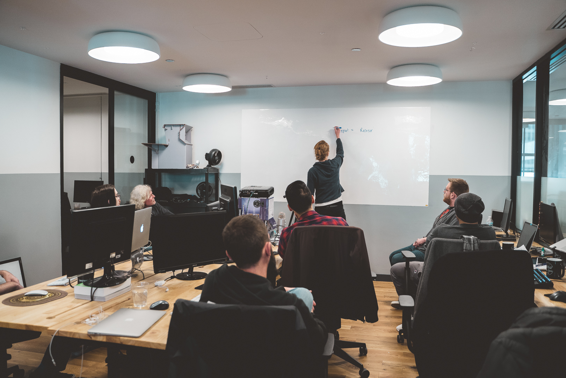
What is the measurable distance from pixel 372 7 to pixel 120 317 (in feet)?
8.42

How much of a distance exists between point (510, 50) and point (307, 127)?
2562mm

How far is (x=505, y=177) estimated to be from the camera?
4.75m

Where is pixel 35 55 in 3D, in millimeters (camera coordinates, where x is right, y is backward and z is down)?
(-2670, -3836, -1440)

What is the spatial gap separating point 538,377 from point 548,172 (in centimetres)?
366

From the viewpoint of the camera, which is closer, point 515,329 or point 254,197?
point 515,329

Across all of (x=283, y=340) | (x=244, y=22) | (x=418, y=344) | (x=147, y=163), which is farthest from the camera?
(x=147, y=163)

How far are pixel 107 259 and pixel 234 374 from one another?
4.20 ft

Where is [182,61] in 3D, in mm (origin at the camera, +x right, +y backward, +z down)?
(-1130, -3994, -1436)

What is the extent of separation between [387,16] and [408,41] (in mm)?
320

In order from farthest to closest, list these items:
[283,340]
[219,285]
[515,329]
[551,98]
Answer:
[551,98] > [219,285] > [283,340] > [515,329]

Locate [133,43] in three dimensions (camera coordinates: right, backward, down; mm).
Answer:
(-1295, -3078, -1258)

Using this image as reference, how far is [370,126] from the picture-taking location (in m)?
5.00

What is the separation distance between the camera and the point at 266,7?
2.62m

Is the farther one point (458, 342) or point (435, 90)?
point (435, 90)

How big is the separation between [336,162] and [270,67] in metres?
1.48

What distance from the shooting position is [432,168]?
492 centimetres

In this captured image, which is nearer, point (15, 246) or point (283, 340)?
point (283, 340)

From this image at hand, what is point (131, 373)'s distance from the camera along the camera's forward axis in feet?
8.45

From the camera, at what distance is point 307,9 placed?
264cm

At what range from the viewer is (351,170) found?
5.08 metres

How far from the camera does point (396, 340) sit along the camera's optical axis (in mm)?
3113

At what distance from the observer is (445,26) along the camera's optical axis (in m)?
2.64
